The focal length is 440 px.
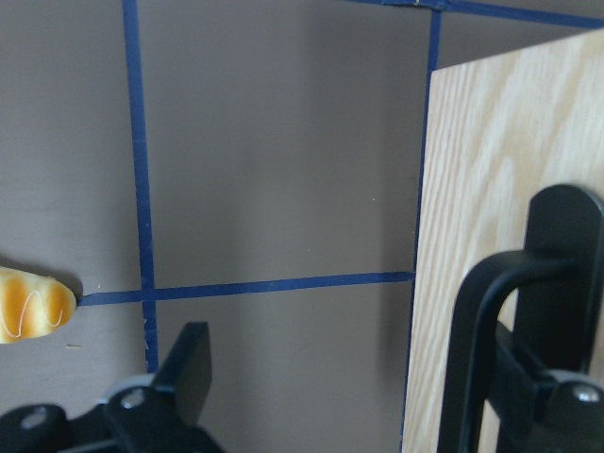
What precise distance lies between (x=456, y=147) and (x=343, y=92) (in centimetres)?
17.1

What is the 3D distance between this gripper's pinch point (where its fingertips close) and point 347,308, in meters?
0.246

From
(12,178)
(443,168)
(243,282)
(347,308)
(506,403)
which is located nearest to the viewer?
(506,403)

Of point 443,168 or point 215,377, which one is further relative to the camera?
point 215,377

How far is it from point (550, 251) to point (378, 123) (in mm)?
252

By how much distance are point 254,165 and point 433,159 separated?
6.46 inches

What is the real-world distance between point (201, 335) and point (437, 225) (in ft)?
0.466

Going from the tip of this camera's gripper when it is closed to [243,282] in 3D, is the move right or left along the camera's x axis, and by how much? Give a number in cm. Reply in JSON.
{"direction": "left", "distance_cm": 6.7}

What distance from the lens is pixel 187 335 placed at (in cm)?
13.3

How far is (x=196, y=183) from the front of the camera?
1.128ft

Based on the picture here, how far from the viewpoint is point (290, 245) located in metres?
0.375

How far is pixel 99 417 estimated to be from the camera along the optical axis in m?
0.098

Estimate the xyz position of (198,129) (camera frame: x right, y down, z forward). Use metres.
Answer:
(-0.085, -0.073, 0.336)

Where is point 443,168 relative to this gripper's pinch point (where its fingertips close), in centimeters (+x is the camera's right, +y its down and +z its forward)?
(5.6, -6.7, 6.3)

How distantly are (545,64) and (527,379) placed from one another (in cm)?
11.2

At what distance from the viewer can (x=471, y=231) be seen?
0.202m

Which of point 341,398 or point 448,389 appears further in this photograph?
point 341,398

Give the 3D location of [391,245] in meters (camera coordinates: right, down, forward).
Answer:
(0.074, 0.019, 0.401)

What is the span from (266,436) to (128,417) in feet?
1.145

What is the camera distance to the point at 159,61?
0.319 meters

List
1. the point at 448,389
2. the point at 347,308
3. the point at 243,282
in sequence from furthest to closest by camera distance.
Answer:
the point at 347,308 → the point at 243,282 → the point at 448,389

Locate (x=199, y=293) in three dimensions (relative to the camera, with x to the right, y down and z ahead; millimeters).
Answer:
(-90, 56, 362)

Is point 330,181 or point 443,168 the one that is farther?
point 330,181

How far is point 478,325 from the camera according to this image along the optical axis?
5.13 inches

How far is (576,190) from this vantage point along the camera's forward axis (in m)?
0.136

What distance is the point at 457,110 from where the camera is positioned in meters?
0.210

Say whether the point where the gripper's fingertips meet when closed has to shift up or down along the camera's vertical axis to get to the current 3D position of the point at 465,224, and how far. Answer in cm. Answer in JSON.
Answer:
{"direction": "up", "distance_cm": 3.9}
